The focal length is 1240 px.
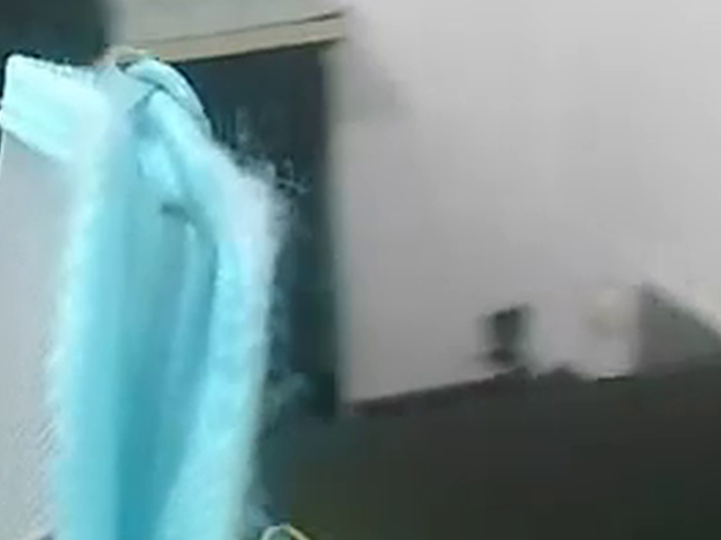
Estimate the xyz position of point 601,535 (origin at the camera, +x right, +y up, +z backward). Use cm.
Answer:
(8.3, -9.2, -44.0)

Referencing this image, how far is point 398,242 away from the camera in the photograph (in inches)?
63.57

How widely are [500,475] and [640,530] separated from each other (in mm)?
59

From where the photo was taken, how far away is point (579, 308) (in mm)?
1593

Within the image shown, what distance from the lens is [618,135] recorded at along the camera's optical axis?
1.481 meters

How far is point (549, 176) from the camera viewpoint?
1590 mm

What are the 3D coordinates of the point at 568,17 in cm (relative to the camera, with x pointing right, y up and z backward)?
(24.6, 30.1, -154.5)

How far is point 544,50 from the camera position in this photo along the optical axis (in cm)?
154.8

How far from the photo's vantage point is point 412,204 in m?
1.601

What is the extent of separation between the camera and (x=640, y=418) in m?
0.515

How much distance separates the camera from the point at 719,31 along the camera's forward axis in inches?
52.29

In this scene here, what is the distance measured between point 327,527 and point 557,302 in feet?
3.954

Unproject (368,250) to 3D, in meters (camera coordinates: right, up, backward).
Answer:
(0.010, 0.025, -1.620)

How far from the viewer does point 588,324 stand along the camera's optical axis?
5.230ft

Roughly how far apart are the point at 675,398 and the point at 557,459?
7.0 centimetres

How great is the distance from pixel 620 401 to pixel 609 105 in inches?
39.90
